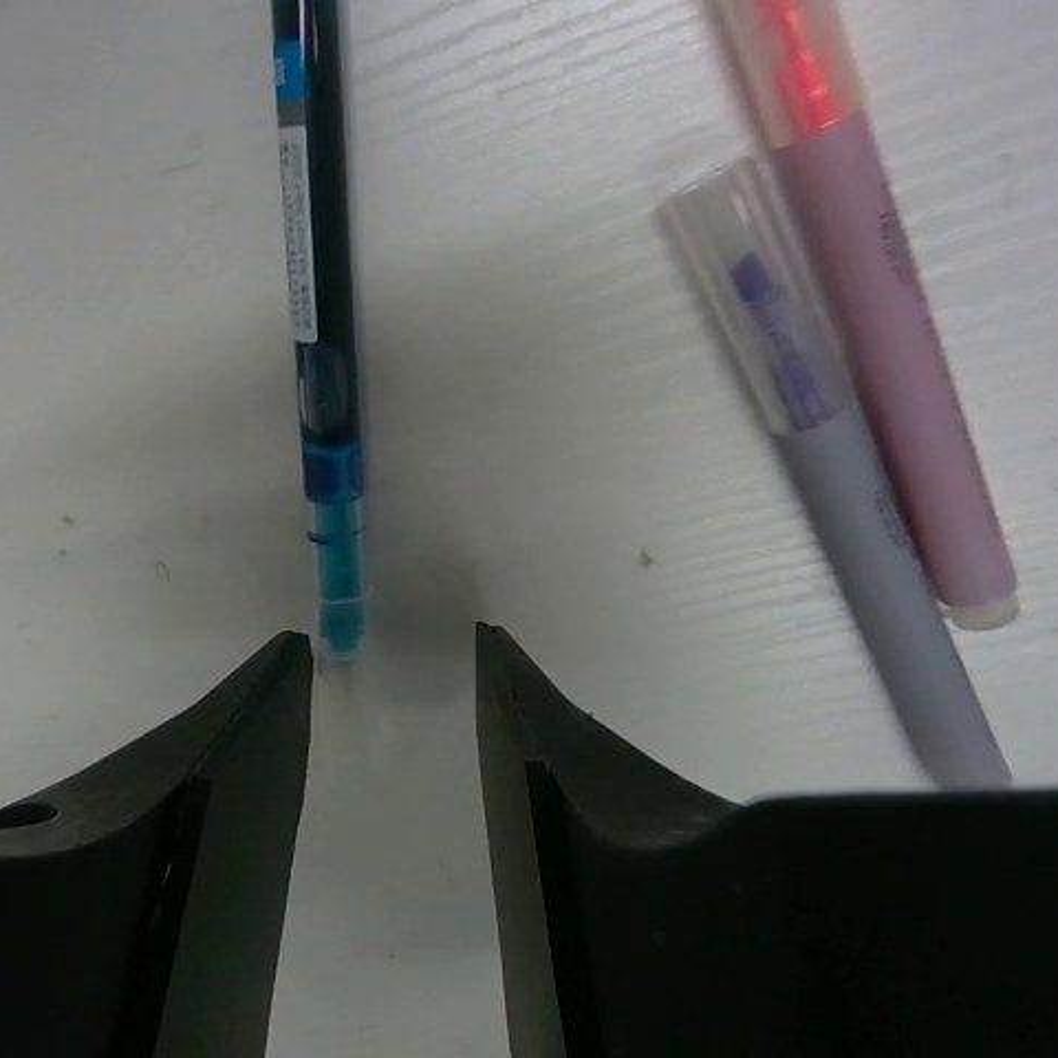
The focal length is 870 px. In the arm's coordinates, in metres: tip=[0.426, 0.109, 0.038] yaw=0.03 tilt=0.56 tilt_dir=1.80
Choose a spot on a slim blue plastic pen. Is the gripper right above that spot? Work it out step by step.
Slim blue plastic pen: pixel (303, 45)
Where the gripper would land: (401, 623)
Error right in the image ~ -0.010 m
Error up in the image ~ 0.092 m
Image right, in the arm's axes = (cos(yaw), sin(yaw)) = (cos(0.03), sin(0.03)) = (1.000, 0.030)
Image up, in the arm's axes = (-sin(yaw), cos(yaw)) = (-0.030, 1.000)
Move = error right * image right + error up * image up = -0.010 * (1.000, 0.030) + 0.092 * (-0.030, 1.000) = (-0.013, 0.092) m
Goal = tip + move = (0.426, 0.109) + (-0.013, 0.092) = (0.413, 0.201) m
Length of the move = sqrt((-0.013)**2 + 0.092**2) = 0.093 m
Lined up (within 0.02 m)? 0.093 >= 0.02, so no
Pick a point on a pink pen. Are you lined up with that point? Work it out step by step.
Pink pen: pixel (794, 49)
Where the gripper would land: (401, 623)
Error right in the image ~ 0.056 m
Error up in the image ~ 0.089 m
Image right, in the arm's axes = (cos(yaw), sin(yaw)) = (cos(0.03), sin(0.03)) = (1.000, 0.030)
Image up, in the arm's axes = (-sin(yaw), cos(yaw)) = (-0.030, 1.000)
Move = error right * image right + error up * image up = 0.056 * (1.000, 0.030) + 0.089 * (-0.030, 1.000) = (0.053, 0.091) m
Goal = tip + move = (0.426, 0.109) + (0.053, 0.091) = (0.479, 0.200) m
Length of the move = sqrt(0.053**2 + 0.091**2) = 0.105 m
Lined up (within 0.02 m)? 0.105 >= 0.02, so no
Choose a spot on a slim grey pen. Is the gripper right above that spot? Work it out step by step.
Slim grey pen: pixel (735, 232)
Where the gripper would land: (401, 623)
Error right in the image ~ 0.051 m
Error up in the image ~ 0.066 m
Image right, in the arm's axes = (cos(yaw), sin(yaw)) = (cos(0.03), sin(0.03)) = (1.000, 0.030)
Image up, in the arm's axes = (-sin(yaw), cos(yaw)) = (-0.030, 1.000)
Move = error right * image right + error up * image up = 0.051 * (1.000, 0.030) + 0.066 * (-0.030, 1.000) = (0.049, 0.068) m
Goal = tip + move = (0.426, 0.109) + (0.049, 0.068) = (0.475, 0.177) m
Length of the move = sqrt(0.049**2 + 0.068**2) = 0.084 m
Lined up (within 0.02 m)? 0.084 >= 0.02, so no
